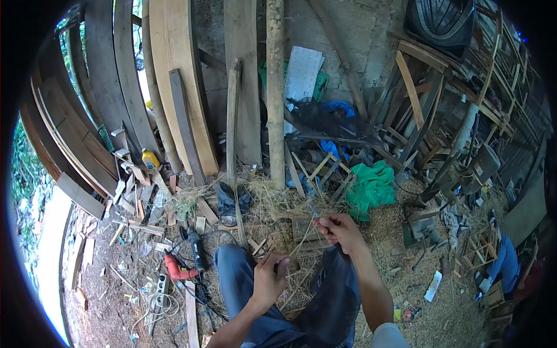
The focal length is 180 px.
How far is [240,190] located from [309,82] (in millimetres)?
860

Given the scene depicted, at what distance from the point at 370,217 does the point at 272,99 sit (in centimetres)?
86.7

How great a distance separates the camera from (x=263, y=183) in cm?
101.9

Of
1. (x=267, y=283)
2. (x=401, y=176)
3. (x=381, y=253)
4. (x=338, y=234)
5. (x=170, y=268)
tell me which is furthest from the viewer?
(x=401, y=176)

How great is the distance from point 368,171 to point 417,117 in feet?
1.521

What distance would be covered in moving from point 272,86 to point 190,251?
38.19 inches

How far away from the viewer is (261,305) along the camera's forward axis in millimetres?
286

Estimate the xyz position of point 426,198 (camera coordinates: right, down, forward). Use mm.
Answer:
(833, 112, 812)

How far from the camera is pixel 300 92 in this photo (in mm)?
1124

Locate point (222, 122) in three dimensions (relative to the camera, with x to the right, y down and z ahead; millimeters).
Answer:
(-473, -427, 1254)

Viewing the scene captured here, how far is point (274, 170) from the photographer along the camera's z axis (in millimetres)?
1000

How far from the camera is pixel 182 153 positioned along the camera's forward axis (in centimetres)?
98.2

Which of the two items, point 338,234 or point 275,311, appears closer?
point 338,234

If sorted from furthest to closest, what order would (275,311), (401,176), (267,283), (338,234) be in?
1. (401,176)
2. (275,311)
3. (338,234)
4. (267,283)

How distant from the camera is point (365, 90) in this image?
1.285m

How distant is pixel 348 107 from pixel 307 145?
1.592 feet

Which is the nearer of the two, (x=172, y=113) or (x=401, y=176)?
(x=172, y=113)

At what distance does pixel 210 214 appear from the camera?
3.174ft

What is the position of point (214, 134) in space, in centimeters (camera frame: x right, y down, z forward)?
(-49.4, -30.8, 115.5)

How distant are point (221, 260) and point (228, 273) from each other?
46mm

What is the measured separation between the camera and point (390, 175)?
3.022 ft

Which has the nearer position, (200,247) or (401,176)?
(200,247)

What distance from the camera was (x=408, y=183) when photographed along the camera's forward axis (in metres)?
1.127
